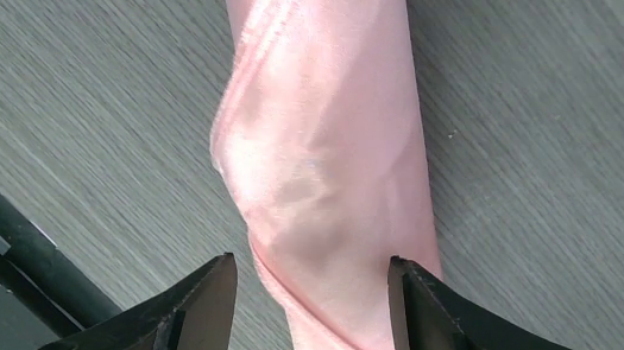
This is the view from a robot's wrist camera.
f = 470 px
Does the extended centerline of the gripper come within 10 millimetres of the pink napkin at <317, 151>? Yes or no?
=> No.
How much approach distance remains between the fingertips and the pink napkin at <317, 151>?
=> 25 millimetres.
